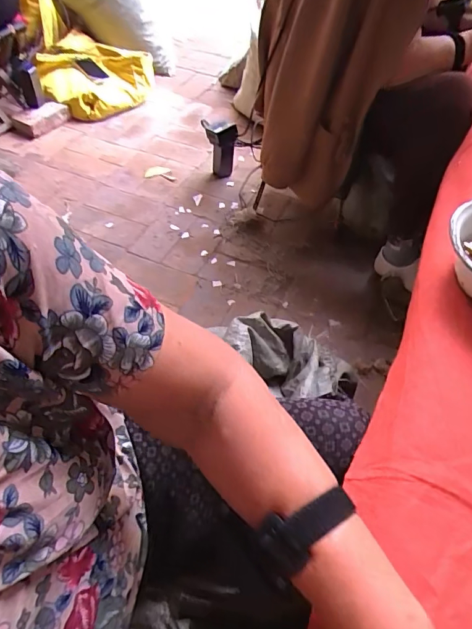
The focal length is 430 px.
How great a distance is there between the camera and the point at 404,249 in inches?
41.31

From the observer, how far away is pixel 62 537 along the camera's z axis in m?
0.291

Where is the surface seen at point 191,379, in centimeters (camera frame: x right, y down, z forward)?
(-3.1, 4.5, 30.1)

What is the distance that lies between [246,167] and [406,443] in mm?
1296

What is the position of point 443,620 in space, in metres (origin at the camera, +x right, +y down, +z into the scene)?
(0.149, 0.220, 0.310)

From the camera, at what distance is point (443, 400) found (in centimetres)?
43.1

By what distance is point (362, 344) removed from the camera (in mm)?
1027

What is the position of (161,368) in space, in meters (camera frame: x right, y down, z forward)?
(-0.050, 0.036, 0.289)

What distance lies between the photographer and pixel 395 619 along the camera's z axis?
256 mm

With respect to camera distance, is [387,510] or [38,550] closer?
[38,550]

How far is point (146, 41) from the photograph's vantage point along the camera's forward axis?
5.560 feet

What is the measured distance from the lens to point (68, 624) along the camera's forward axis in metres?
0.311

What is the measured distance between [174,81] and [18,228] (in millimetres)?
1869

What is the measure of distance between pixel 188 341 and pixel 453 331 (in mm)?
334

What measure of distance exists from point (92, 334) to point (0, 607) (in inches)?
7.13

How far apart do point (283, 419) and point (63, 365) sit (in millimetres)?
163

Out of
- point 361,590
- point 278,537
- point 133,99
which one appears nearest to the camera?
point 361,590

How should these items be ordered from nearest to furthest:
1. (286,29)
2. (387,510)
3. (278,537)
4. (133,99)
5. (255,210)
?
(278,537) < (387,510) < (286,29) < (255,210) < (133,99)

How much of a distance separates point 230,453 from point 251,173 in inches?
52.58

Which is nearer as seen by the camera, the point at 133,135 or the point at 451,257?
the point at 451,257

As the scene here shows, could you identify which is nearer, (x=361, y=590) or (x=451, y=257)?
(x=361, y=590)

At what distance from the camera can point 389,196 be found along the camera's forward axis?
1.160 m

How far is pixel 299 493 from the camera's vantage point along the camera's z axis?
0.962ft
